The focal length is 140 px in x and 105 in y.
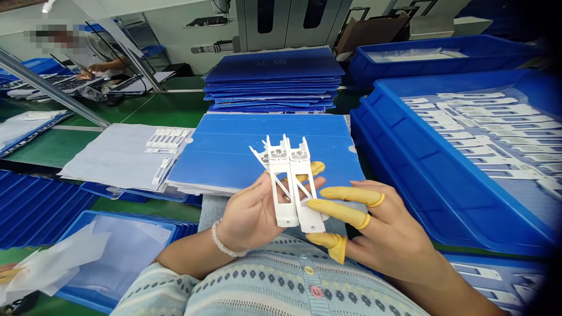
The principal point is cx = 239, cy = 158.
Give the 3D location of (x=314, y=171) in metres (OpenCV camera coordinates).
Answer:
(0.093, 0.022, 0.171)

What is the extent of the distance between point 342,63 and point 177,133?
1.296 metres

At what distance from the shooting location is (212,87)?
558 mm

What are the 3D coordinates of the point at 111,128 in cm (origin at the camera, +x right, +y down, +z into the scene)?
(-66.6, -20.1, 70.9)

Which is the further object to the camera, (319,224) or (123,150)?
(123,150)

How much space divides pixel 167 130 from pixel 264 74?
20.01 inches

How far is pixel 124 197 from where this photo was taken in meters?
1.060

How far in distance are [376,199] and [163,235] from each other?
0.904 m

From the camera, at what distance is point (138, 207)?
1.380 metres

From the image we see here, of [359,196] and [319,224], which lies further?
[319,224]

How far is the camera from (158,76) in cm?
116.7

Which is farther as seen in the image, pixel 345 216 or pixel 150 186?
pixel 150 186

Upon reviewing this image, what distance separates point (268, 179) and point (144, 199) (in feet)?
4.939

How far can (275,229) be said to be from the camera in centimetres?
16.2

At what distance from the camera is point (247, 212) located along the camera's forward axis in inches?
5.93

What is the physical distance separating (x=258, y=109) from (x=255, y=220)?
1.862 feet

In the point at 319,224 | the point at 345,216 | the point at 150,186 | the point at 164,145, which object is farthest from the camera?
the point at 164,145

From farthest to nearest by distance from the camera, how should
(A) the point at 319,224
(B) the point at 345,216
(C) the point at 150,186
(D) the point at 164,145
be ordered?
(D) the point at 164,145
(C) the point at 150,186
(A) the point at 319,224
(B) the point at 345,216

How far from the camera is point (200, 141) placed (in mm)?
453

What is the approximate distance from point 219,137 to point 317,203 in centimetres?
37.3

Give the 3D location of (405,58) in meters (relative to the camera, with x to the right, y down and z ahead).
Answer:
(0.822, -0.655, 0.679)

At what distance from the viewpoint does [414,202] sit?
1.052ft

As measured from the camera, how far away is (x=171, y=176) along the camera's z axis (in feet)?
1.281
